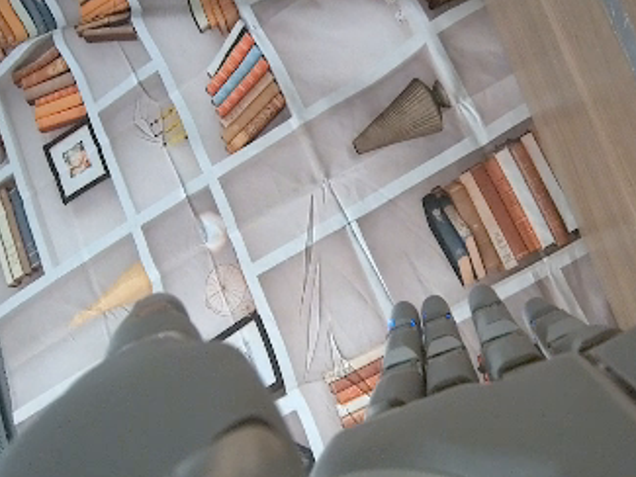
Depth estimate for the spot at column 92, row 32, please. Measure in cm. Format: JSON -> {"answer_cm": 79.5}
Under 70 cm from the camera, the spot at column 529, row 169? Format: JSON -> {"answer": true}
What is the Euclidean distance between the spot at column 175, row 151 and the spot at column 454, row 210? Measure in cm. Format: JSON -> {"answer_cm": 42.3}
